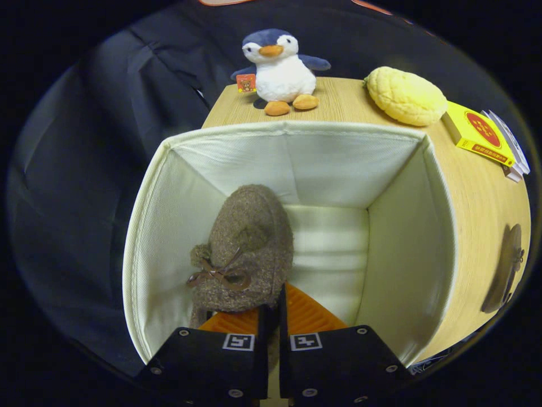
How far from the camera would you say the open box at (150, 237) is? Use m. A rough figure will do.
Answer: 0.13
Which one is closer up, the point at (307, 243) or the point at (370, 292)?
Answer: point at (370, 292)
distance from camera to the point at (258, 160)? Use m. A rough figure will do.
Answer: 0.16
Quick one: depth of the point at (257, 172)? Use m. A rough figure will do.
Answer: 0.18
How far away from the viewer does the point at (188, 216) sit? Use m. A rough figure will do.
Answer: 0.17
